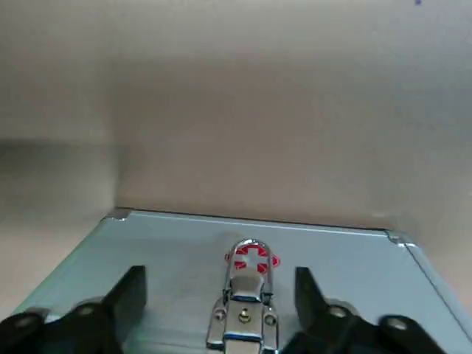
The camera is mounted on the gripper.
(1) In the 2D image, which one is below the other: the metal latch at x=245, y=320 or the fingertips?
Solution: the metal latch at x=245, y=320
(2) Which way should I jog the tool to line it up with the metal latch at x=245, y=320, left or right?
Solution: right
